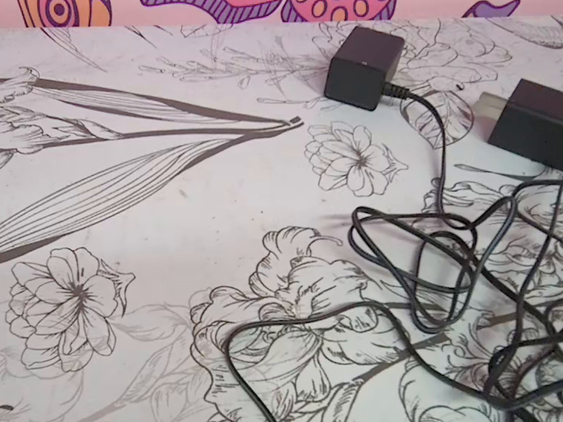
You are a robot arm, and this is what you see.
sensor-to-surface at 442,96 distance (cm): 37.0
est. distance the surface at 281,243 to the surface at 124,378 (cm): 10.0
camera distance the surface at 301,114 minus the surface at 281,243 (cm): 8.4
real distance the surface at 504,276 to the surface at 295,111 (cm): 15.2
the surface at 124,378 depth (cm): 18.3
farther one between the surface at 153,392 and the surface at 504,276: surface at 504,276
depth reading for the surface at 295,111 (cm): 33.6
